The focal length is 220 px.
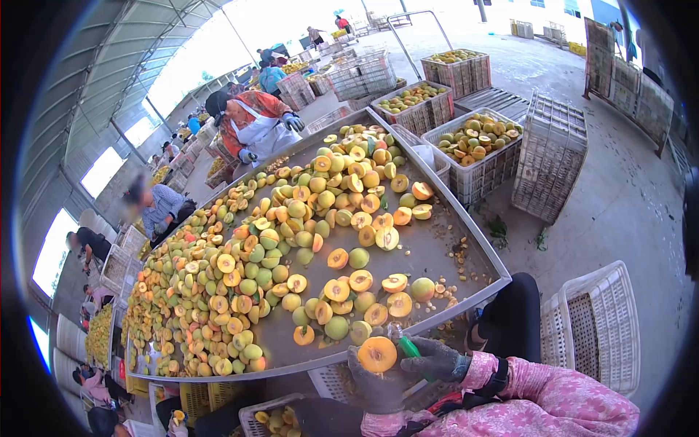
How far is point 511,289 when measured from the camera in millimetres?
433

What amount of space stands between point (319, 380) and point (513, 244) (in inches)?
38.66

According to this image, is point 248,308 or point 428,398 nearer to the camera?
point 428,398

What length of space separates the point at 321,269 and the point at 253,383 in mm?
790

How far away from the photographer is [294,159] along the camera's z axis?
117.0 cm

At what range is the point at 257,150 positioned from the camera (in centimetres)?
145.5

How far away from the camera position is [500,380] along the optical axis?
9.69 inches

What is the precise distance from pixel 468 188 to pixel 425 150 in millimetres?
275

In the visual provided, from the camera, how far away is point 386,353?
1.114ft

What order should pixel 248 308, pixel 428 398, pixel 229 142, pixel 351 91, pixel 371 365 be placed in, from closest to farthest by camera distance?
pixel 371 365 → pixel 428 398 → pixel 248 308 → pixel 229 142 → pixel 351 91

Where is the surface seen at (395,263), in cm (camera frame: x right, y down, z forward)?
(10.0, 10.5, 61.3)

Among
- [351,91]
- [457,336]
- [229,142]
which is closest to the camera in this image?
[457,336]

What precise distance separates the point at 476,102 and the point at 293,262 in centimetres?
166.3

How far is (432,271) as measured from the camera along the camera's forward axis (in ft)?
1.833

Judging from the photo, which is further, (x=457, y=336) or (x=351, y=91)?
(x=351, y=91)

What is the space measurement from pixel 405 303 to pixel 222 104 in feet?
4.413

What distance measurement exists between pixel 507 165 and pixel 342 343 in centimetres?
114.0

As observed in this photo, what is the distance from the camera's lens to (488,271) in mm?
492

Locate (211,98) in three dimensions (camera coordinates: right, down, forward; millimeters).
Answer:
(-884, -753, 956)

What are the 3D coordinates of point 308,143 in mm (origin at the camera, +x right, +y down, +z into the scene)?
(-289, -465, 1184)

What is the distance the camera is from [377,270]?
61.6 cm

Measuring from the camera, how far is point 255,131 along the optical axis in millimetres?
1295

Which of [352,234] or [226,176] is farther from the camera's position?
[226,176]
